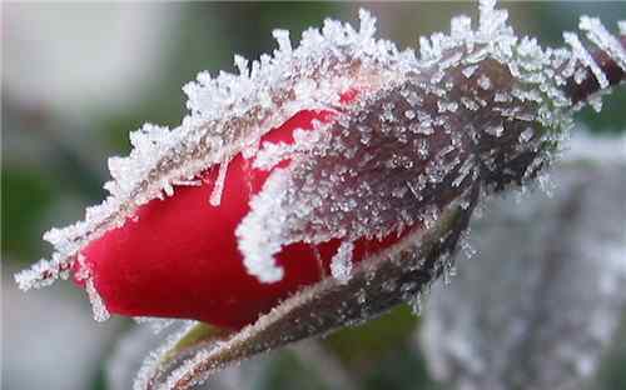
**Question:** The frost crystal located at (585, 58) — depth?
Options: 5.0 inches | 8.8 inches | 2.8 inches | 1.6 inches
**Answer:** 5.0 inches

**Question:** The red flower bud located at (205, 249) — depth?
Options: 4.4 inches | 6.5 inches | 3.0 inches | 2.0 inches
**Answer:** 4.4 inches

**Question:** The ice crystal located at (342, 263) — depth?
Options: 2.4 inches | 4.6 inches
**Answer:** 4.6 inches

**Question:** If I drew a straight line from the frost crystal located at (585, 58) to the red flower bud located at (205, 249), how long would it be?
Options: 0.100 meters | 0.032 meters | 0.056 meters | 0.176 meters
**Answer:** 0.032 meters

